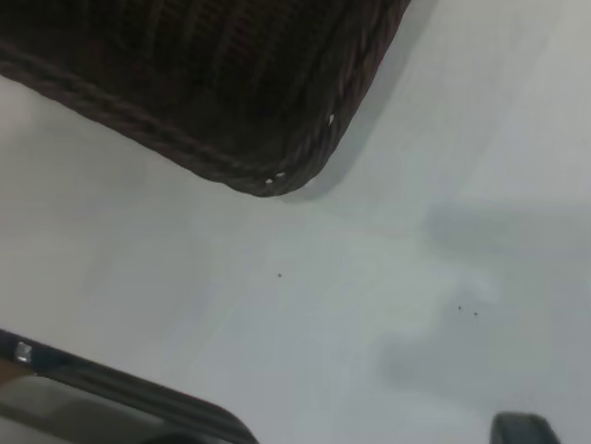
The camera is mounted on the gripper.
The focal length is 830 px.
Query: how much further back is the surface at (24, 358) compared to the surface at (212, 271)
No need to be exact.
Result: 47 cm
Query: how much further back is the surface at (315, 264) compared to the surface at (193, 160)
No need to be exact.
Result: 9 cm
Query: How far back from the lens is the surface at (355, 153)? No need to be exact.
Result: 49 cm
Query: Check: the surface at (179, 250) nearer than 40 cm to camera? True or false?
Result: false
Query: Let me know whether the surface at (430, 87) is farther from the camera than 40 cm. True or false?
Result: true
